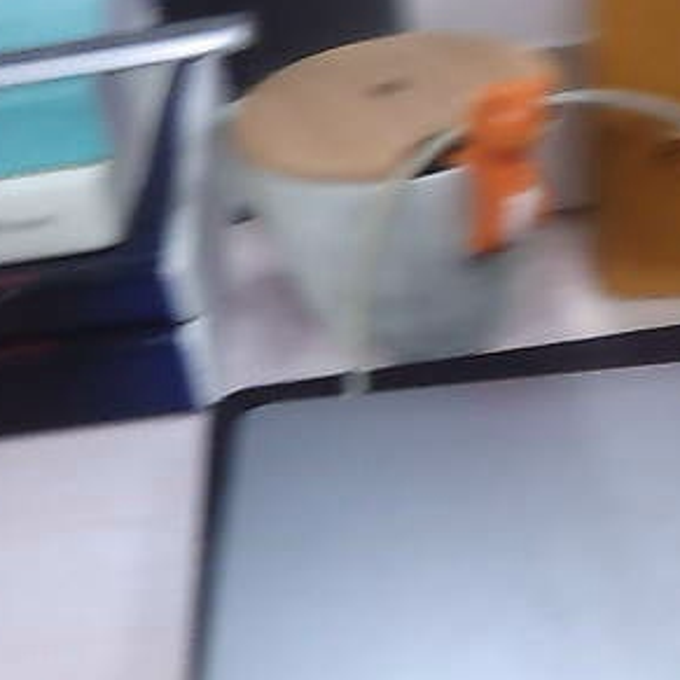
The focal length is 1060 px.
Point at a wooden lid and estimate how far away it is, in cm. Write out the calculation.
Location: (351, 110)
Endpoints: (241, 152), (536, 54)
Size in the image = √((536 − 241)² + (152 − 54)²) = 311 px
Physical size ≈ 10.1 cm
Distance = focal length × physical size ÷ size in the image = 1060 × 10.1 ÷ 311 = 34.4 cm
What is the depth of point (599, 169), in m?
0.35
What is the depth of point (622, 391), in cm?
28.8
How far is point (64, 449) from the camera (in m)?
0.35
